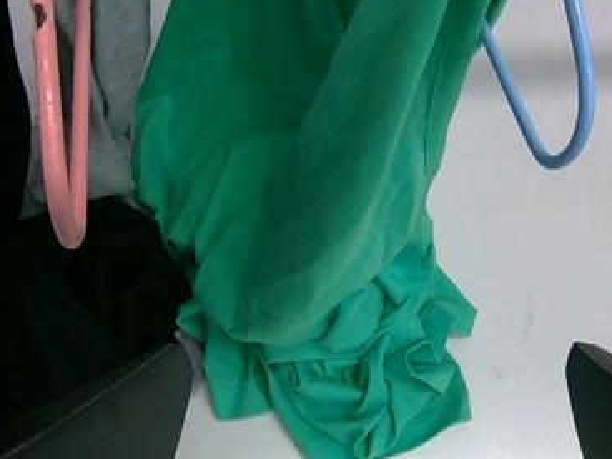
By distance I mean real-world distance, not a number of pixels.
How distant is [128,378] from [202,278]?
255 millimetres

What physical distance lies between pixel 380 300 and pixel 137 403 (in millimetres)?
298

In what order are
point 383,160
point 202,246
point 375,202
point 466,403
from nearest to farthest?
point 383,160, point 375,202, point 202,246, point 466,403

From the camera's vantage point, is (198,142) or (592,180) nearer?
(198,142)

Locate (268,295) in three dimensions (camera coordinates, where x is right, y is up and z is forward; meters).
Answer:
(-0.018, -0.033, 0.324)

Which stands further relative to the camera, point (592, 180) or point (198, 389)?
point (592, 180)

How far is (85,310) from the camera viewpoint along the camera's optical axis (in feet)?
1.187

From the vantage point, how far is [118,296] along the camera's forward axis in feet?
1.241

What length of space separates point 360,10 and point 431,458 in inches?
11.82

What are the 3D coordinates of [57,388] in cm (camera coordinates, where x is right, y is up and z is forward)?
(-12.7, -8.2, 34.4)

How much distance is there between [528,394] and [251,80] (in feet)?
0.908

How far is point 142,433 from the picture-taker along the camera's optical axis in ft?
0.403

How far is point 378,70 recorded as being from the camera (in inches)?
8.11

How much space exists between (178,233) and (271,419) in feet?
0.432

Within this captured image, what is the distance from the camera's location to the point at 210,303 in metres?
0.370

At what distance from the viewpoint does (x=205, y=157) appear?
1.387 ft

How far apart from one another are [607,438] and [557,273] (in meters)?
0.381

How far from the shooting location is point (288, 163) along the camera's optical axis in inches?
15.26

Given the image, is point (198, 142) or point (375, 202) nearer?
point (375, 202)

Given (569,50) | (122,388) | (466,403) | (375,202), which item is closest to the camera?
(122,388)

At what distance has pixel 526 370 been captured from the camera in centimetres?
43.8

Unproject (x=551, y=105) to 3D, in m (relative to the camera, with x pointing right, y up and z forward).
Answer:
(0.211, 0.107, 0.551)

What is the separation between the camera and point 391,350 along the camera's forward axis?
412mm
